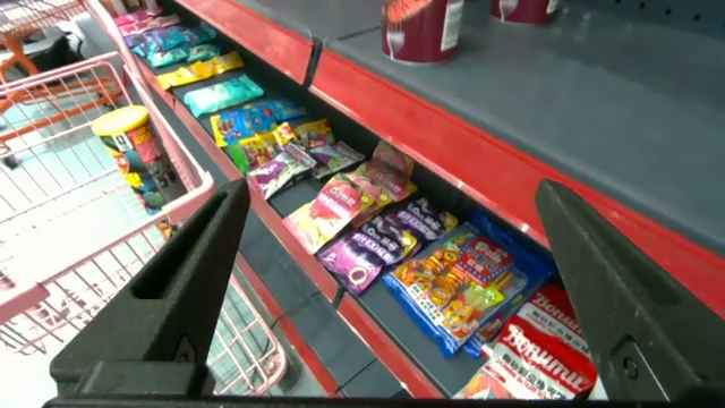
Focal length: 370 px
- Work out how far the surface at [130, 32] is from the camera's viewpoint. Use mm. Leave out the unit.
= 1429
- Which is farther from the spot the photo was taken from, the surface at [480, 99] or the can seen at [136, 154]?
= can seen at [136, 154]
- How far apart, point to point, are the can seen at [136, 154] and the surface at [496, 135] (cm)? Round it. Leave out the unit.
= 46
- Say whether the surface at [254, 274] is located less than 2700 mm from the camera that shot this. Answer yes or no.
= Yes.
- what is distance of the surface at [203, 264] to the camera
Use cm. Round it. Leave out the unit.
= 9
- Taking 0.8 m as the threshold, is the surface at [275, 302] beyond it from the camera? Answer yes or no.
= Yes.
